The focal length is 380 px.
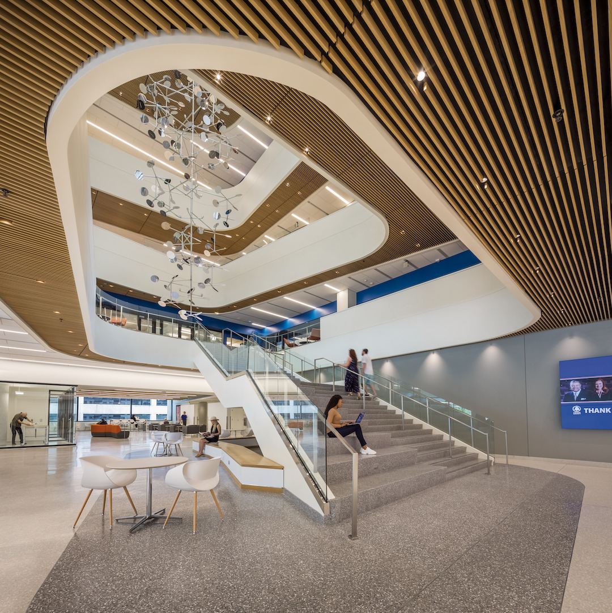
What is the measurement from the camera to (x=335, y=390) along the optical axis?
9836 mm

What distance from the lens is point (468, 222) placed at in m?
5.15

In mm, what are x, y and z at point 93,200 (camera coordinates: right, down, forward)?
(-8630, -4298, 15609)

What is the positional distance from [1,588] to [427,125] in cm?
513

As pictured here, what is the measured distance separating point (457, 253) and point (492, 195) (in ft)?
31.4

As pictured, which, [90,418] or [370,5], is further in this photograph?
[90,418]

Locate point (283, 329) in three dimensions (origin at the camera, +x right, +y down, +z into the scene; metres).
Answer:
(-1.26, 1.30, 21.59)

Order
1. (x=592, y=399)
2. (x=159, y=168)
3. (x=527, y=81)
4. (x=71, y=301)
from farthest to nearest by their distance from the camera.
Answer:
(x=159, y=168) → (x=592, y=399) → (x=71, y=301) → (x=527, y=81)

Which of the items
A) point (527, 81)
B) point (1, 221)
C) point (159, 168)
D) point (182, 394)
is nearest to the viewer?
point (527, 81)

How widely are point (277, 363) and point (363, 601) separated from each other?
16.5 ft

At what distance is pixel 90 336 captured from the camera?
10.1 meters

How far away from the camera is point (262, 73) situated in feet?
9.34

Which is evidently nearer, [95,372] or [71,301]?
[71,301]

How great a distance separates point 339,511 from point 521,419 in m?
7.85

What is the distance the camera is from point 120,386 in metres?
17.2

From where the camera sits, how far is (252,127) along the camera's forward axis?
48.3 feet

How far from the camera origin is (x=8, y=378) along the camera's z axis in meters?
15.1

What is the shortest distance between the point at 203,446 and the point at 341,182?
826 cm

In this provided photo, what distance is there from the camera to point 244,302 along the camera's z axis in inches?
742

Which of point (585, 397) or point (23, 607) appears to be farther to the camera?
point (585, 397)

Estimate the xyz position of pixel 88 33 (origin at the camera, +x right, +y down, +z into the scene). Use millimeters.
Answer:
(-1333, -1672, 2355)

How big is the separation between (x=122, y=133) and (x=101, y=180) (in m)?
2.36

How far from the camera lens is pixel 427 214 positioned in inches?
383
